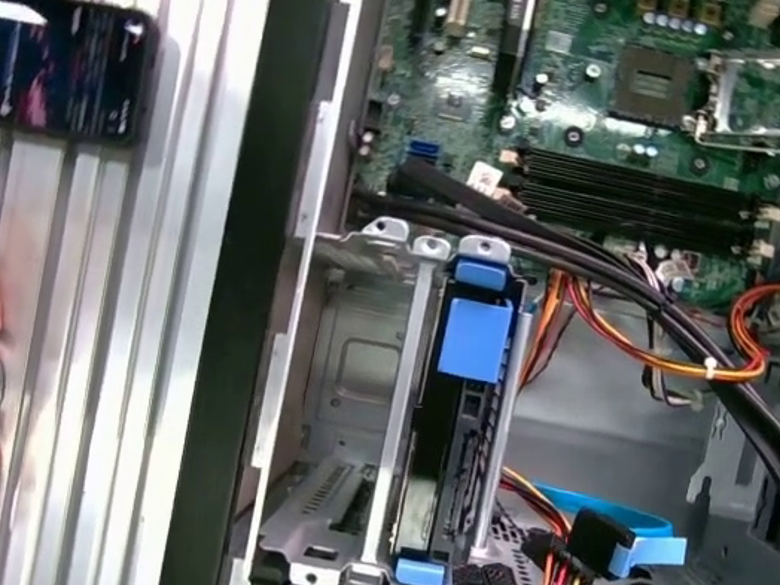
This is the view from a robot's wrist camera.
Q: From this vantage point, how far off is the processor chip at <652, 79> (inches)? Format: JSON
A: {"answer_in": 13.2}
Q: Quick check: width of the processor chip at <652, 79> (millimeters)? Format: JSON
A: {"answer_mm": 43}
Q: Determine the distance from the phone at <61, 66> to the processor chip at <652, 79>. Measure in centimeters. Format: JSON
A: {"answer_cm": 34.2}
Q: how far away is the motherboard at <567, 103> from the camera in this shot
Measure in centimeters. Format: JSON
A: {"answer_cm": 33.6}
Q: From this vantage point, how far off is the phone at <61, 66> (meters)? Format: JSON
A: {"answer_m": 0.338}
